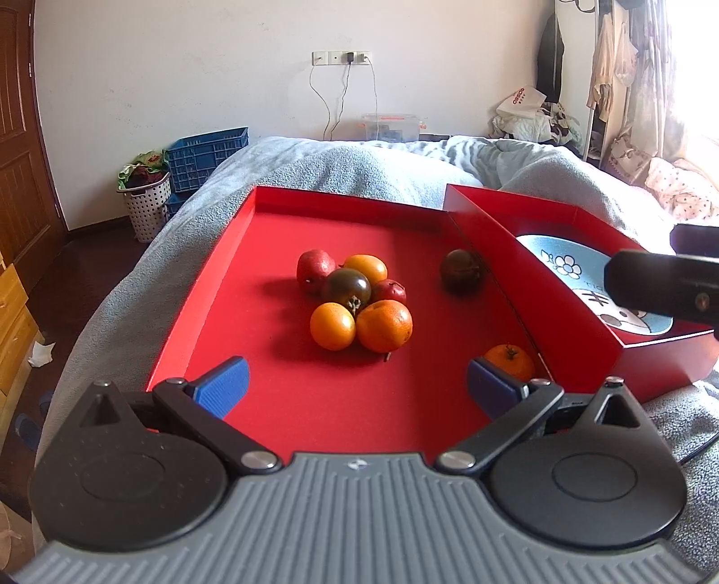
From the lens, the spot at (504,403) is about 9.9 centimeters away.
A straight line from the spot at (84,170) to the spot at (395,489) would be 254.2 centimeters long.
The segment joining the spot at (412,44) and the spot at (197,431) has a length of 224.1 centimeters.
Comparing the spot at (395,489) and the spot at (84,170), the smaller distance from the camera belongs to the spot at (395,489).
